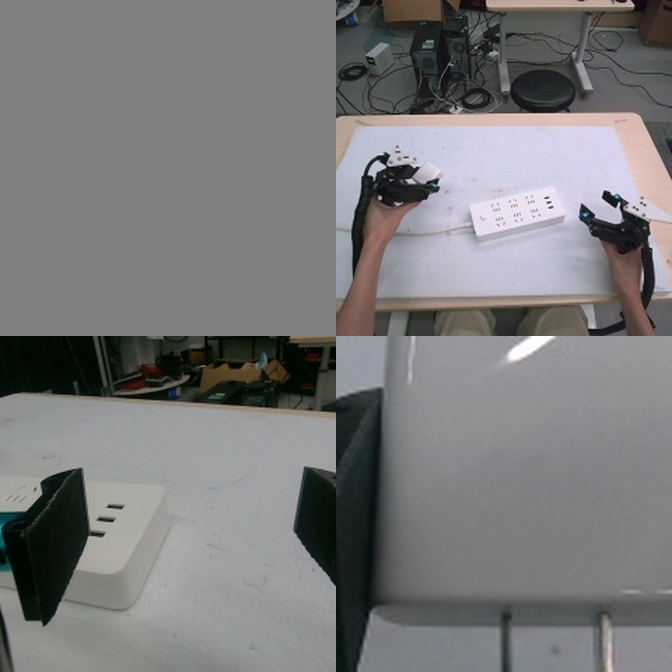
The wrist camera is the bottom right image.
Prompt: How far back from the lens is the white plug adapter at (549, 440)? Answer in a sentence.
Response: It's roughly 3.7 inches from the lens.

Prompt: Could you estimate how far the spot at pixel (349, 476) is from the camera? Answer in a sentence.
Response: Its depth is about 3.2 inches.

Prompt: Work out how far the spot at pixel (416, 461) is from the camera's viewpoint. Answer in a sentence.
Response: The camera is 3.6 inches from the spot at pixel (416, 461).

Prompt: Say the depth of the spot at pixel (615, 630). Answer in a sentence.
Response: Its depth is about 7.4 inches.

